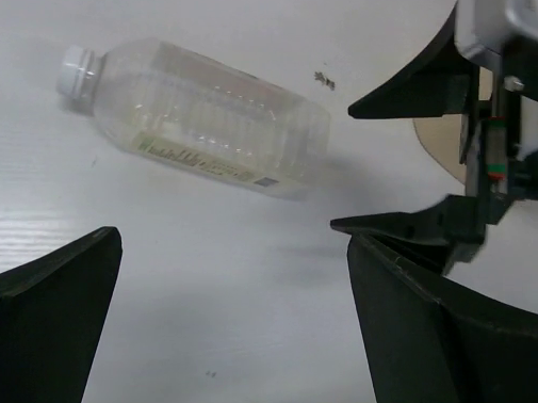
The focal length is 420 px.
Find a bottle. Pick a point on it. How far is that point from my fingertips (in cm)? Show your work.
Where the fingertips would meet: at (232, 239), depth ~ 14.9 cm
Bottle: at (201, 119), depth ~ 33.7 cm
Ahead = object depth - fingertip depth = 33.7 - 14.9 = 18.8 cm
Right of the fingertips ~ -3.2 cm
Down from the fingertips ~ -7.5 cm
Straight-line distance = sqrt(ahead**2 + right**2 + down**2) = sqrt(18.8**2 + (-3.2)**2 + (-7.5)**2) = 20.5 cm
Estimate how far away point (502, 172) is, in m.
0.186
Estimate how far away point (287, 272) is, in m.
0.419
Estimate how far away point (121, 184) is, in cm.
36.5
